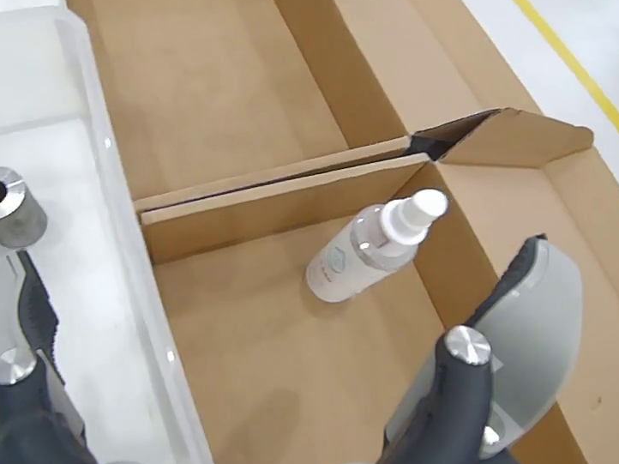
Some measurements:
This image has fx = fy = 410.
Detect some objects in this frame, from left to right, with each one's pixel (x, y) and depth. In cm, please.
white spray bottle: [381, 239], 21.8 cm
silver metal bolt: [468, 345], 8.1 cm

